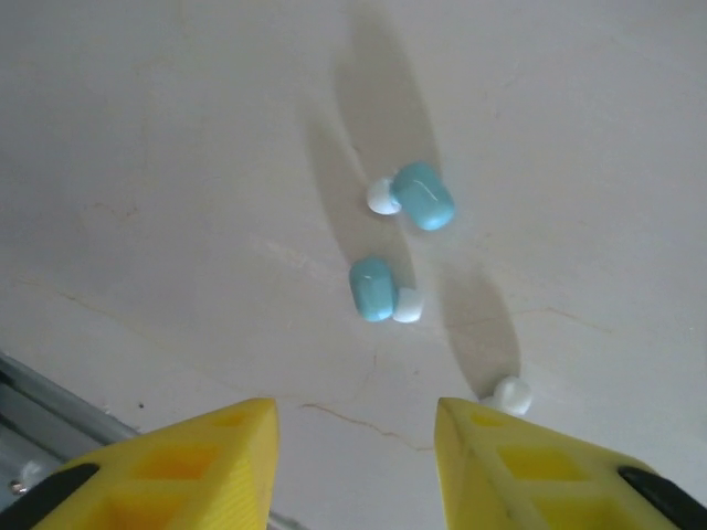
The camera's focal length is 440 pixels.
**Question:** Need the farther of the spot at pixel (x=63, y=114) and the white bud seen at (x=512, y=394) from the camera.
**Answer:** The spot at pixel (x=63, y=114) is the farther one.

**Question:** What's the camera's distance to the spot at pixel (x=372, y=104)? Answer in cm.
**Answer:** It's roughly 13.9 cm from the lens.

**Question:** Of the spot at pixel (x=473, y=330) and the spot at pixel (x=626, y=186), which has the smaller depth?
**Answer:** Closer: the spot at pixel (x=626, y=186)

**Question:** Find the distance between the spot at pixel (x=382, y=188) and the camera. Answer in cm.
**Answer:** 13.6 cm or so.

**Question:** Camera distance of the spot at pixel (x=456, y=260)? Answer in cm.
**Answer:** 14.4 cm from the camera.

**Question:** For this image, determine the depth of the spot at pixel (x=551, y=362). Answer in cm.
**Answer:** Roughly 14.4 cm from the viewpoint.

